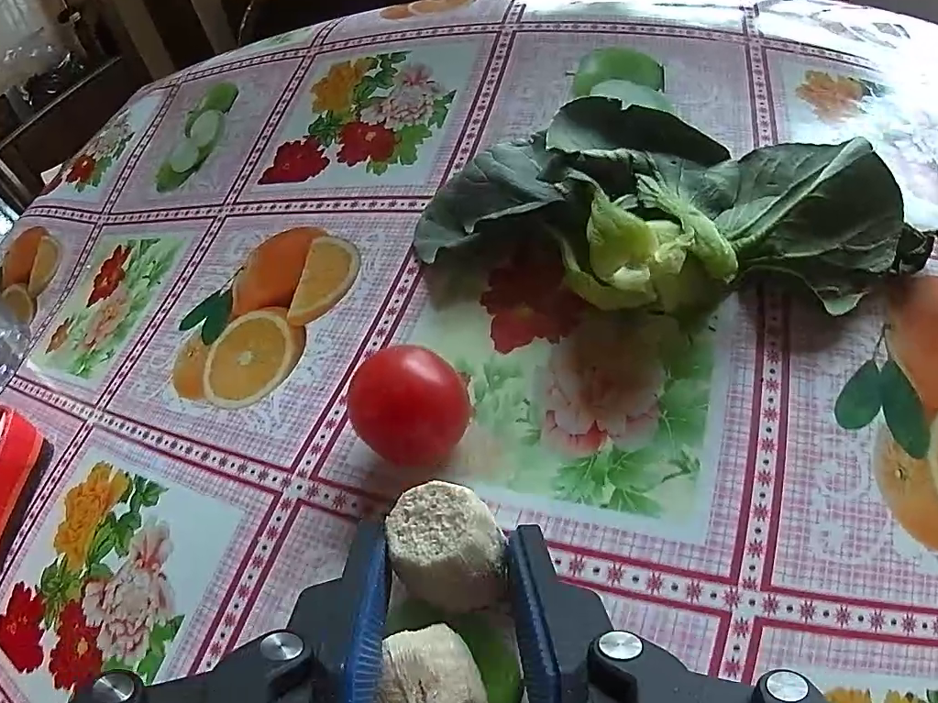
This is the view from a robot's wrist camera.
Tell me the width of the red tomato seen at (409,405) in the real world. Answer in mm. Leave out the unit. 32
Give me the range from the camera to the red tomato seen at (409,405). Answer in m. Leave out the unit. 0.133
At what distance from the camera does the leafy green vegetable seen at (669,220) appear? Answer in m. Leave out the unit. 0.145
